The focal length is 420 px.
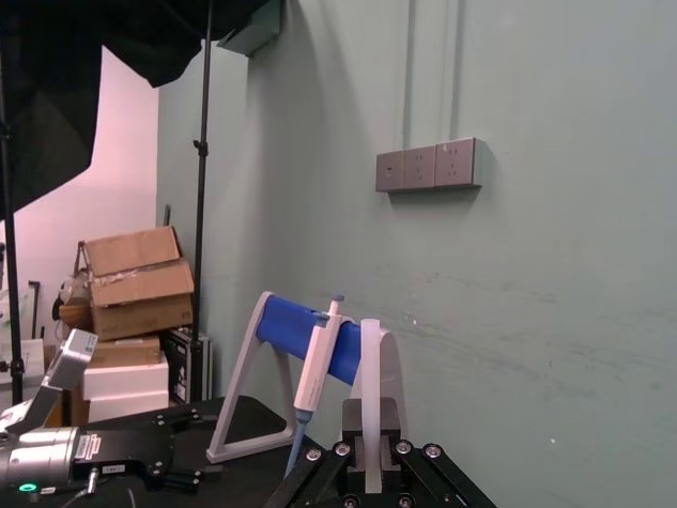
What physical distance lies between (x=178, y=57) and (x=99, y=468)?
3.800ft

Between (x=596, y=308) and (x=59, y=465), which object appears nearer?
(x=59, y=465)

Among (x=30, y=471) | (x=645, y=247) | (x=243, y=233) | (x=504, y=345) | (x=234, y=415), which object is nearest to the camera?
(x=30, y=471)

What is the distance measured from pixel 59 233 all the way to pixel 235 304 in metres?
1.37

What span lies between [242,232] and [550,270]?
1142mm

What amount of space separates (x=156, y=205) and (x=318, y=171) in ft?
5.63

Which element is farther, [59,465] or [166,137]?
[166,137]

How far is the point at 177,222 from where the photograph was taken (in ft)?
7.40

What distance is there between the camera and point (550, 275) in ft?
2.25

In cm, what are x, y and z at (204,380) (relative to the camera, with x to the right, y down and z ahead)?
(-55.7, 52.7, 174.8)

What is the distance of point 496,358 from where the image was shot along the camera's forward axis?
2.488 ft

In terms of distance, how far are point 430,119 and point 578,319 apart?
1.600ft

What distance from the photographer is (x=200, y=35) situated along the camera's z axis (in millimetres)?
1224

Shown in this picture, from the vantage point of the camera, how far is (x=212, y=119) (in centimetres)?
182.0

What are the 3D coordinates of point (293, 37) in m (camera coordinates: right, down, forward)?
(-0.139, -0.672, 1.315)

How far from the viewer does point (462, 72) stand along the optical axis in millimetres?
826

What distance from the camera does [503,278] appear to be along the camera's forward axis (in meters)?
0.75

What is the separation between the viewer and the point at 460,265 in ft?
2.71

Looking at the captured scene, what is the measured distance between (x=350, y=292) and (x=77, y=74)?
0.97m

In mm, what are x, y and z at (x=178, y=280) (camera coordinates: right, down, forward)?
(-689, 115, 1814)

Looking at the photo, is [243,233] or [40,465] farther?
[243,233]

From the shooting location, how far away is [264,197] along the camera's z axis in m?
1.45

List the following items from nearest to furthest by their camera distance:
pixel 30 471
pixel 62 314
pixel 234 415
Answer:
1. pixel 30 471
2. pixel 234 415
3. pixel 62 314
